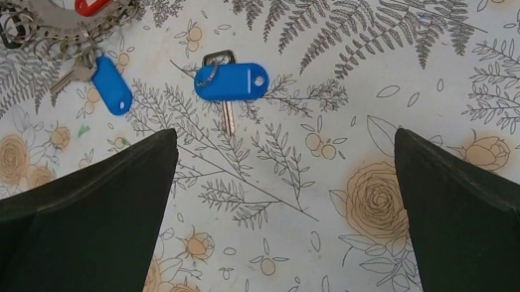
Which side of the frame should the arm head for if it wants to avoid the blue-tagged key @ (115, 93): left or right?
right
If a curtain were drawn across the photo starting from the left edge, would the blue-tagged key @ (115, 93) be hidden before the centre is?
yes
